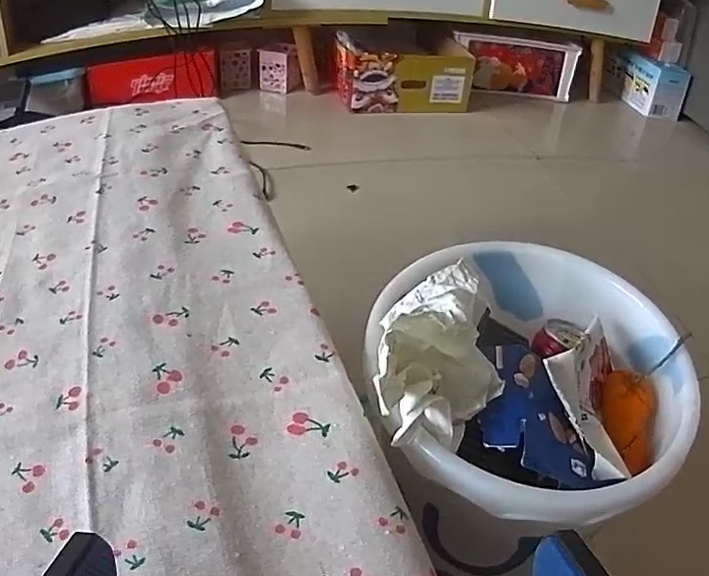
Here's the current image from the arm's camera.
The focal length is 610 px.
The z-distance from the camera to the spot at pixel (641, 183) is 45.4 inches.
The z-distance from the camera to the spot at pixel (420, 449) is 10.2 inches.
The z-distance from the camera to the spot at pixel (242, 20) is 43.9 inches.
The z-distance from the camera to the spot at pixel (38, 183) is 15.1 inches.
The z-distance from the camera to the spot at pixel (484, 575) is 12.6 inches.
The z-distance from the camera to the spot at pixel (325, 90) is 52.2 inches.
